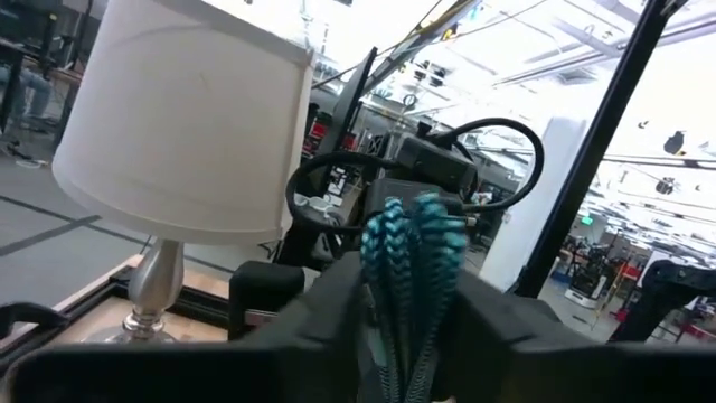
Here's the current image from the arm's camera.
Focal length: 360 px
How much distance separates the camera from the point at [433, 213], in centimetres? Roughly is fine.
8cm
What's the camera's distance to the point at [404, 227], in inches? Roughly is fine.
3in
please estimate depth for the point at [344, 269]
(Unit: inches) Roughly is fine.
4in
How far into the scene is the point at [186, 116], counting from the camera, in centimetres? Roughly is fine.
35cm
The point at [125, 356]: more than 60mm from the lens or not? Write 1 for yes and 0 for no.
0
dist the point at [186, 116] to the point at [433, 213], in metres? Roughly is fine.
0.34m
